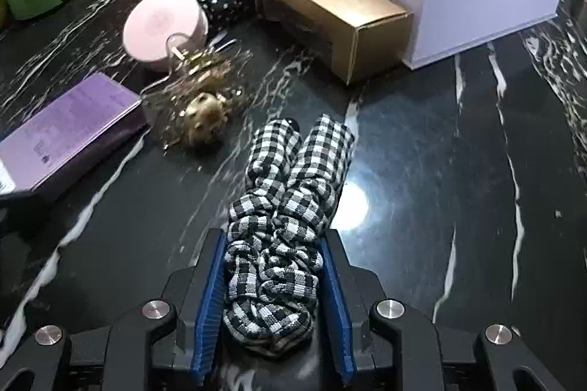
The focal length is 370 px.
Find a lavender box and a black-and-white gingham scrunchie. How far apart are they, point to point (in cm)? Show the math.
Lavender box: pixel (91, 119), depth ≈ 16.1 cm
Black-and-white gingham scrunchie: pixel (272, 255), depth ≈ 10.4 cm
Offset in the image plane ≈ 9.8 cm
Depth offset = 16.1 - 10.4 = 5.7 cm
Total distance = √(offset in the image plane² + depth offset²) = √(9.8² + 5.7²) = 11.3 cm
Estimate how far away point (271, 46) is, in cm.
22.2
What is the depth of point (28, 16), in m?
0.287
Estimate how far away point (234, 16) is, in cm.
23.9
